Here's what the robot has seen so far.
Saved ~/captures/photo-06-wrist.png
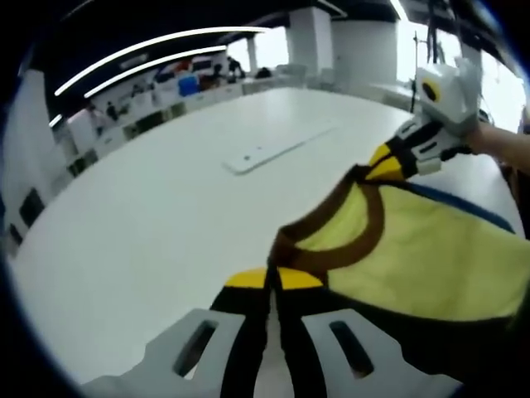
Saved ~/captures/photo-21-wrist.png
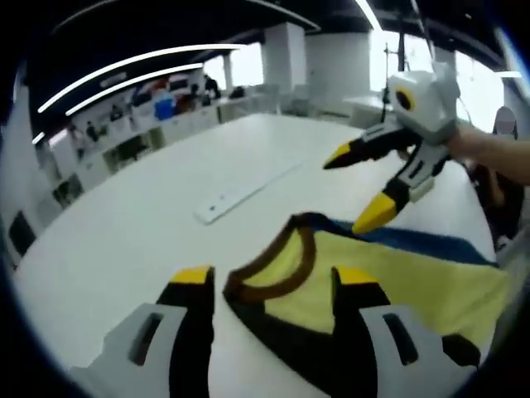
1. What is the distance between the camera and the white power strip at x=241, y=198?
Approx. 336 mm
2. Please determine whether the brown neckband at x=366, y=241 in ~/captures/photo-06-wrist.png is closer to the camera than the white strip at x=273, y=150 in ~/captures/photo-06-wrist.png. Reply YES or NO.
YES
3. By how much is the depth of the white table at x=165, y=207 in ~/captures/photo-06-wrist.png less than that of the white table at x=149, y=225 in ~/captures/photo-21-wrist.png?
89 mm
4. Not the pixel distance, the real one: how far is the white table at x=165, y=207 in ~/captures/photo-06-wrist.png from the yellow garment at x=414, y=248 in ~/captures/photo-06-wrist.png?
Approx. 274 mm
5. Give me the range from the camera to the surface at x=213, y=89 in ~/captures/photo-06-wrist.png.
Approx. 1753 mm
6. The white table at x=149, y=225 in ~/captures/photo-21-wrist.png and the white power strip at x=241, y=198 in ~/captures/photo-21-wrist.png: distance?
Approx. 193 mm
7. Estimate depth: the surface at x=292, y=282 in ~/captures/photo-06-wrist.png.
Approx. 87 mm
